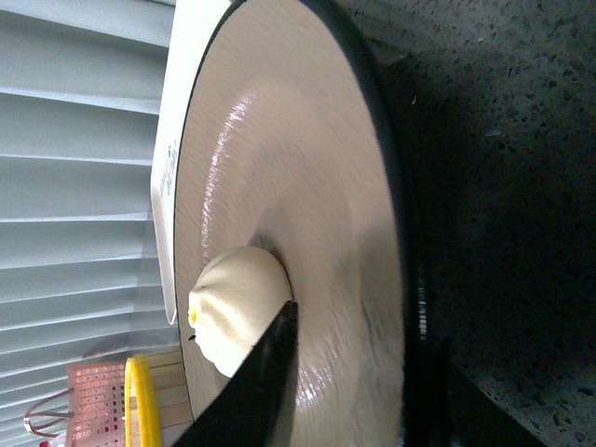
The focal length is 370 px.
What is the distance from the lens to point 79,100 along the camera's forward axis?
511mm

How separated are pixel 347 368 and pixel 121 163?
0.691 meters

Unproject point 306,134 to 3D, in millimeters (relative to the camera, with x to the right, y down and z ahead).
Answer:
(3, -34, 136)

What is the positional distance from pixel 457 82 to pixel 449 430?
97 millimetres

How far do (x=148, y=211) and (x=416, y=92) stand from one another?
69.7cm

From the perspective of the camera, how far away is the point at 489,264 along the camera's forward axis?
4.16 inches

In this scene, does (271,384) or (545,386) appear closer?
(271,384)

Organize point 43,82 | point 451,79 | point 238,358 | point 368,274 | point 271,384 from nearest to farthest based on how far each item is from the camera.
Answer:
point 271,384 < point 368,274 < point 451,79 < point 238,358 < point 43,82

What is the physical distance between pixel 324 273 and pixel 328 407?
0.047 metres

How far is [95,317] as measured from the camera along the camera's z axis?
988 millimetres

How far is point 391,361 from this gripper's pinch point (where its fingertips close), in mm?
24

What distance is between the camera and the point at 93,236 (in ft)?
2.516

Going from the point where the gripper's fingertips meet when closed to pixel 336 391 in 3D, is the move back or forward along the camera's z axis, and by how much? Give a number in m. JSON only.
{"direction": "forward", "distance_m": 0.026}

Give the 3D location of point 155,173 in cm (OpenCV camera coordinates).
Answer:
(-23.5, -8.9, 60.7)

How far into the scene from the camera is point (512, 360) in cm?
10.1

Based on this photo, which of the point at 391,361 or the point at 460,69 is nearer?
the point at 391,361

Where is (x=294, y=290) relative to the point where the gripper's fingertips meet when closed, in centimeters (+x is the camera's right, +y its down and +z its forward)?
(-0.9, 0.3, 5.3)

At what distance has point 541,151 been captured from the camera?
0.091 m

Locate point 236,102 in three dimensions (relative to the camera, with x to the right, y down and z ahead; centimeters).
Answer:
(-2.9, -5.9, 17.5)

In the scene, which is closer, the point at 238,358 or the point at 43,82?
the point at 238,358

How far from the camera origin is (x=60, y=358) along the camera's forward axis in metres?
1.046

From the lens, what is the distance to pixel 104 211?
703 mm

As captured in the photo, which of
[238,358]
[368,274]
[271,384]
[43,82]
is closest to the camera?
[271,384]

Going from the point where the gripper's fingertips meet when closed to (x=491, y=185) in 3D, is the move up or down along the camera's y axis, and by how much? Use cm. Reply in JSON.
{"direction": "up", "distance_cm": 3.4}

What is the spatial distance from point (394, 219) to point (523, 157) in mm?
51

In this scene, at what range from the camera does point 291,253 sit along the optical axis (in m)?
0.154

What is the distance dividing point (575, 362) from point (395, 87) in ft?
0.333
